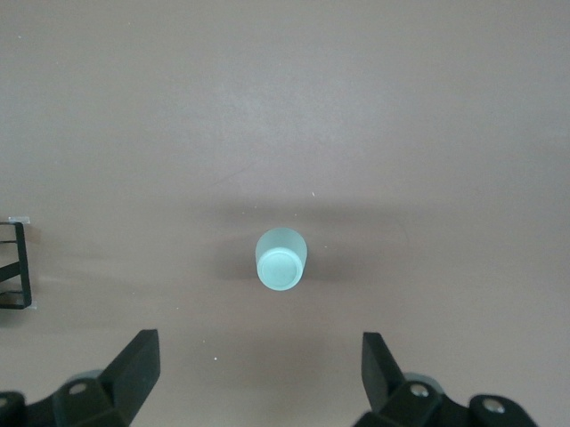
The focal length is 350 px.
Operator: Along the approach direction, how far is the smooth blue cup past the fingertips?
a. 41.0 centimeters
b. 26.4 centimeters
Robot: b
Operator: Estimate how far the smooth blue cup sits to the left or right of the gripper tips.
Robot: 0.7 centimeters to the right
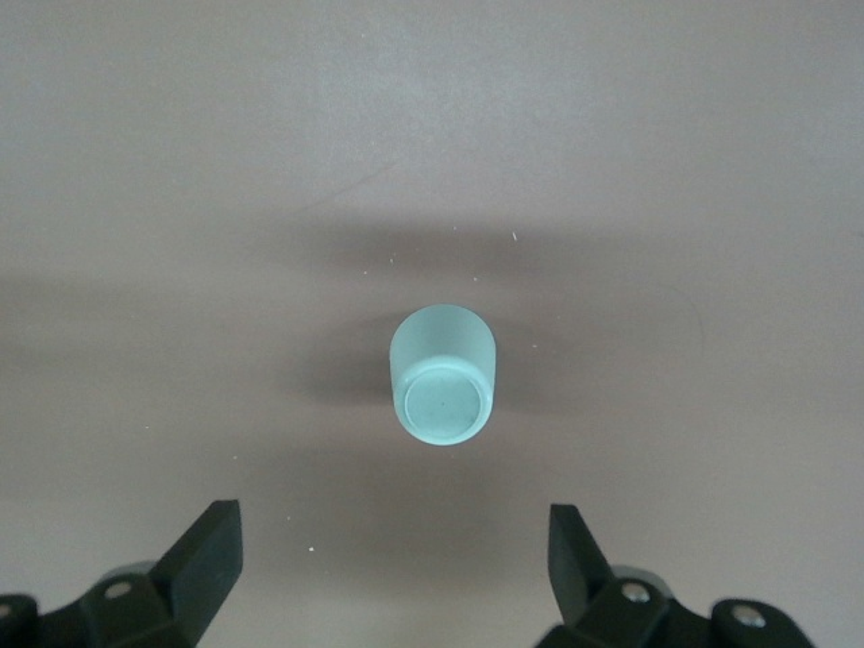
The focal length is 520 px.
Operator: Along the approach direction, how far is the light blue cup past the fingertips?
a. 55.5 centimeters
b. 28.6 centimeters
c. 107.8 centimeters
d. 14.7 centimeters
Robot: d
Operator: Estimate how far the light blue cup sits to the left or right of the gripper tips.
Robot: 1.6 centimeters to the right
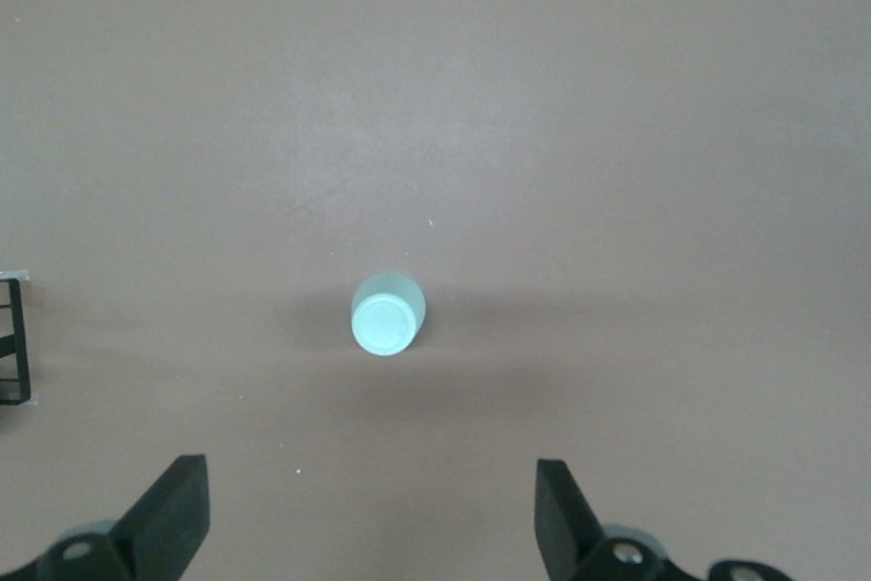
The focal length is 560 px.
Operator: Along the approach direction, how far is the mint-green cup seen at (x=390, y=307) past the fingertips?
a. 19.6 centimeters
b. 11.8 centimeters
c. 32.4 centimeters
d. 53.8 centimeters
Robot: c
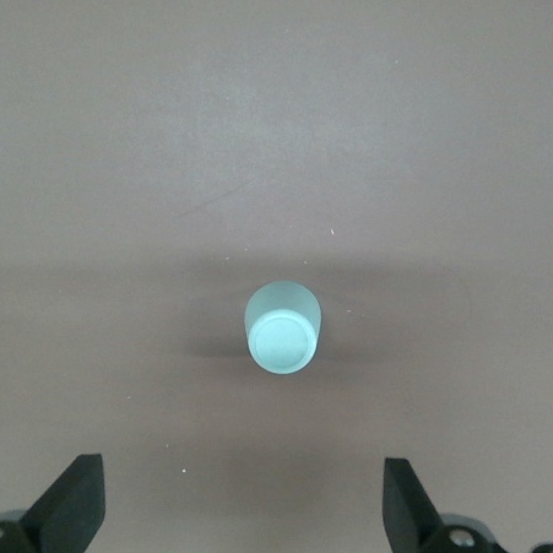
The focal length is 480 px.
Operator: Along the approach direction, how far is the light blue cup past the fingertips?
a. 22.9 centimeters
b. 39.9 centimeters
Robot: a
